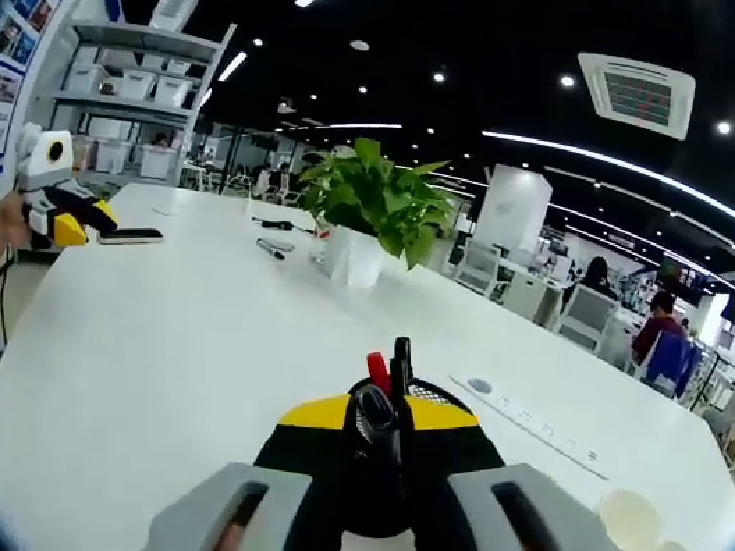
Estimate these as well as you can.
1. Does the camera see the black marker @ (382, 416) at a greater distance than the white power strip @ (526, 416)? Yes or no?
no
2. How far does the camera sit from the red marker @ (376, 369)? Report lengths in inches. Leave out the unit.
6.9
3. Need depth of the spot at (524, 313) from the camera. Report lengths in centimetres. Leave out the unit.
280.8
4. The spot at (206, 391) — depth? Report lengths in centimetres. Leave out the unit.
23.6
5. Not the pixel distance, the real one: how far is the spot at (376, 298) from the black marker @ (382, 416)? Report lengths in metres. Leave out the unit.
0.541
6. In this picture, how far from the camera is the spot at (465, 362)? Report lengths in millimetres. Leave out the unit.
469
